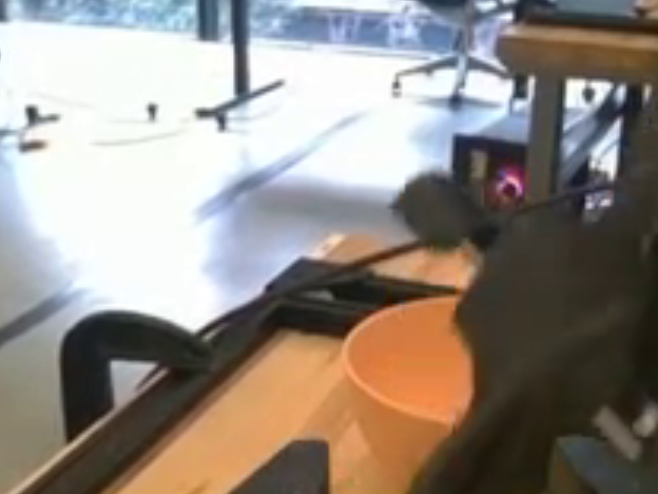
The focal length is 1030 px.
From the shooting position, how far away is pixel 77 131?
4.699 metres

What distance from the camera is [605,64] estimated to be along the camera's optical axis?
1848 mm

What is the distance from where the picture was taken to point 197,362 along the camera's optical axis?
2.103ft

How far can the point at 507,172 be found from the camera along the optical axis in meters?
2.621

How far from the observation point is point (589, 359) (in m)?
0.267

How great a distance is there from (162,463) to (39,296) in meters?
2.556

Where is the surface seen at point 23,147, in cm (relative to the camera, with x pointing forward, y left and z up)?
(448.4, 130.6, 42.1)

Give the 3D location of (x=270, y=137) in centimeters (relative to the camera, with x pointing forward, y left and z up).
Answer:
(458.9, 25.2, 47.4)

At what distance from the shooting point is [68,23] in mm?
5540

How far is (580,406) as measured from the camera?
27.3 centimetres

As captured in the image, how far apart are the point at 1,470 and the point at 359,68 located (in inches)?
135.44

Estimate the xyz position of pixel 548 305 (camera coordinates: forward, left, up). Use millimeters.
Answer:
(283, -61, -17)

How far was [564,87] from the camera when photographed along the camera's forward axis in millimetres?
1915

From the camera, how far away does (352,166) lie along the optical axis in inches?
163.87

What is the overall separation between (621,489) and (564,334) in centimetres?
18.9
